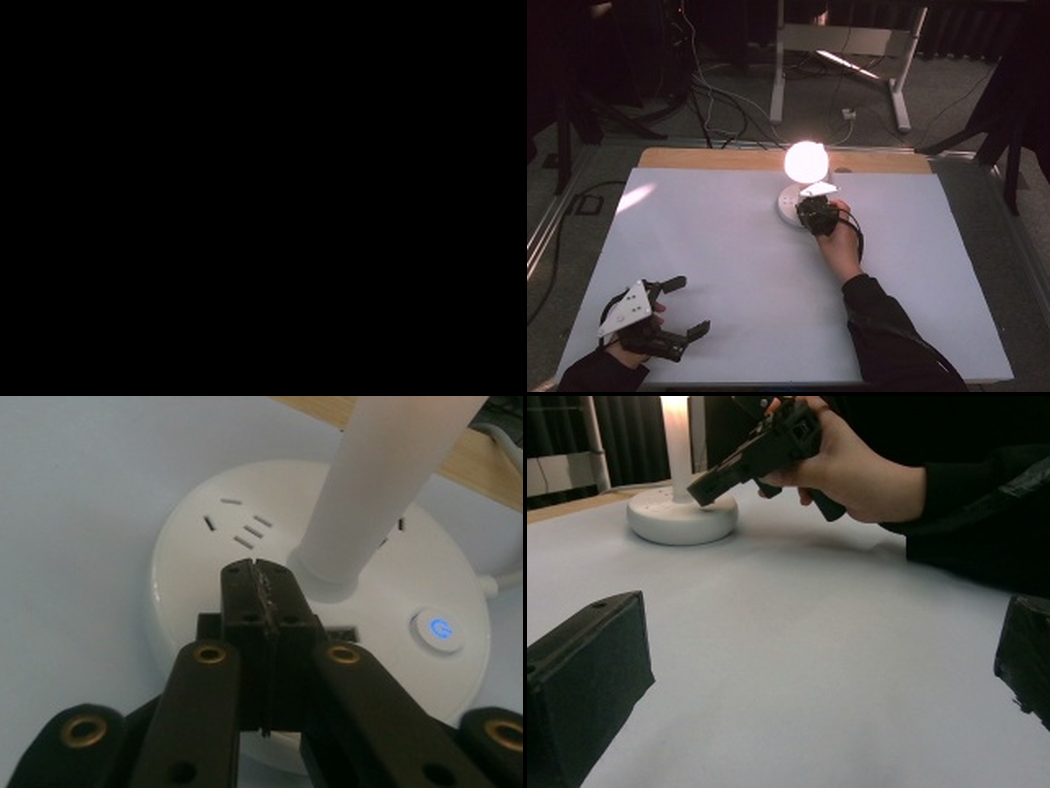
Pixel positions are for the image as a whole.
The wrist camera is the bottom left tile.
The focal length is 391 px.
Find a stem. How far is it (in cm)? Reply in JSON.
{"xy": [389, 466], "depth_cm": 8.3}
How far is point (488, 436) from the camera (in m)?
0.28
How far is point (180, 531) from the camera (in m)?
0.14
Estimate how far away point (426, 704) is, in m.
0.11
